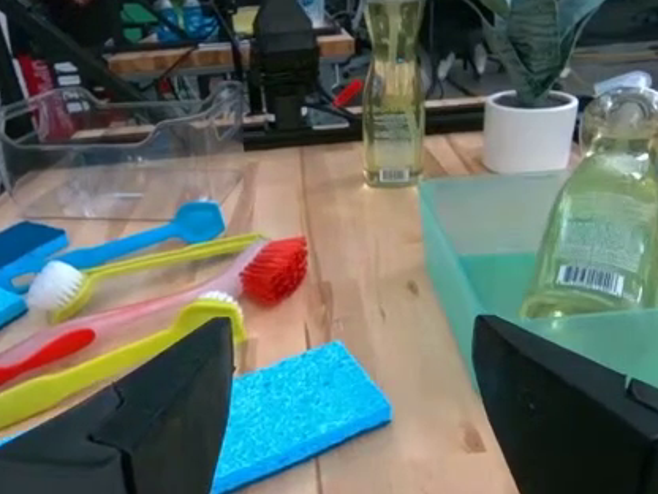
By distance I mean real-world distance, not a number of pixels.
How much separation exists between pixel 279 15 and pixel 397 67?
243 mm

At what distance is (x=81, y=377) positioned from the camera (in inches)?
12.17

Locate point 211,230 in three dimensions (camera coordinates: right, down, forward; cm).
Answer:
(-10.9, -1.5, 47.2)

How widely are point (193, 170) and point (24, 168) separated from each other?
18.1 centimetres

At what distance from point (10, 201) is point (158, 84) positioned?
1.20m

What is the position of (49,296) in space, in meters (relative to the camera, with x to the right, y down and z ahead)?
(-0.205, 0.037, 0.371)

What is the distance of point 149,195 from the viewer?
0.53 m

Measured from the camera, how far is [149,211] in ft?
1.77

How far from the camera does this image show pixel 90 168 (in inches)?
20.45

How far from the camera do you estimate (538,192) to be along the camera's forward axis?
415 mm

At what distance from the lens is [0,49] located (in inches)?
25.14

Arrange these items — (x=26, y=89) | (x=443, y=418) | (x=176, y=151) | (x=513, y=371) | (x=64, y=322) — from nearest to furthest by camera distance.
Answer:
(x=513, y=371), (x=443, y=418), (x=64, y=322), (x=176, y=151), (x=26, y=89)

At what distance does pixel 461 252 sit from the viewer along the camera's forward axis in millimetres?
431

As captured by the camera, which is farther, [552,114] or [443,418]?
[552,114]

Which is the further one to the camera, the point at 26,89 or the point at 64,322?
the point at 26,89

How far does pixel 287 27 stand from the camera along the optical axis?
2.079ft

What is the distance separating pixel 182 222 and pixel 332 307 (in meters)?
0.18

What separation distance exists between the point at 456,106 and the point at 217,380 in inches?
29.80

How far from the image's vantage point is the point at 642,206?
0.28m

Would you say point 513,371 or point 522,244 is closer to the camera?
point 513,371

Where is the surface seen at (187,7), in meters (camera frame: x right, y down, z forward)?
(-0.523, -0.884, 1.899)

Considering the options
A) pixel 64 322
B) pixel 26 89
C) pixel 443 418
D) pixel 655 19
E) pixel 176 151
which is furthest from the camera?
pixel 655 19

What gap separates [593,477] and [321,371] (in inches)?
9.41
